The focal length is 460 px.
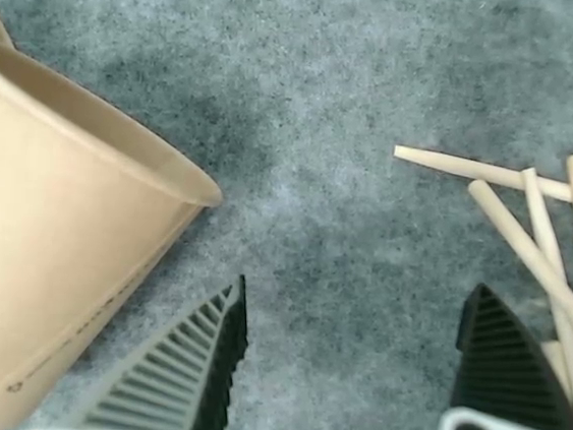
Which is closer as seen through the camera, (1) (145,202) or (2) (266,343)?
(1) (145,202)

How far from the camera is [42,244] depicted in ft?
0.300

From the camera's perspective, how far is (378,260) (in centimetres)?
15.2

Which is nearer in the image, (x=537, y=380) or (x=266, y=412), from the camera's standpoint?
(x=537, y=380)

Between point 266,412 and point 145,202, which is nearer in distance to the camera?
point 145,202

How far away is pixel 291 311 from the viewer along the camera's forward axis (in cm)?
15.1

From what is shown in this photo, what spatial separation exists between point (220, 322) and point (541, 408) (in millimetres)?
64

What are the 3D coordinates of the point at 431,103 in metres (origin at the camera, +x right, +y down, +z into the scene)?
(0.050, -0.039, 0.160)

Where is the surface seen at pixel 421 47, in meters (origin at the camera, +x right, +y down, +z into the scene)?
(0.048, -0.059, 0.164)

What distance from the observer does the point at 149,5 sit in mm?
177

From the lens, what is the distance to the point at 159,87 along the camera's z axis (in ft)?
0.562

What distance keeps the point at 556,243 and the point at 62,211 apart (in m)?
0.135

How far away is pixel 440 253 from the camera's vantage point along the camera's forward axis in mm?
150

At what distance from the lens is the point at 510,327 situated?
0.098 metres

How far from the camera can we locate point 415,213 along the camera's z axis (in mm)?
153

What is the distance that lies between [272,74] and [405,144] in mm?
54

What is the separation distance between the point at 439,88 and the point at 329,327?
0.090 meters

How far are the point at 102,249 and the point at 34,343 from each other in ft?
0.086

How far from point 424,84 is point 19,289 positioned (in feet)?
0.446

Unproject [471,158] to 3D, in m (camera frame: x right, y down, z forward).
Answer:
(0.062, -0.019, 0.155)

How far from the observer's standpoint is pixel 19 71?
12.5 cm
